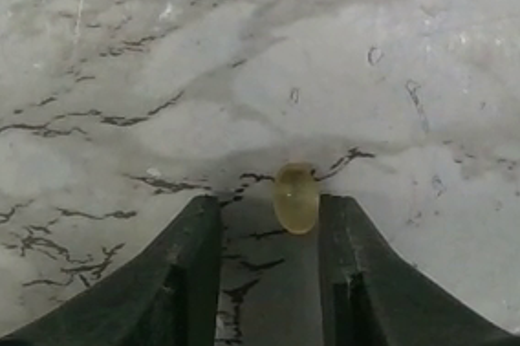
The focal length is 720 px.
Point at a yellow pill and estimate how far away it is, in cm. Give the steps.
Pixel: (293, 191)
Opposite edges: (296, 163), (296, 233)
Size in pixels = 233 − 163 = 70 px
Physical size ≈ 1.5 cm
Depth = focal length × physical size / size in pixels = 720 × 1.5 / 70 = 15.4 cm
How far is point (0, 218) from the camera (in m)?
0.15
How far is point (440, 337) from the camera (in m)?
0.08
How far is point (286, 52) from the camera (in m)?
0.15
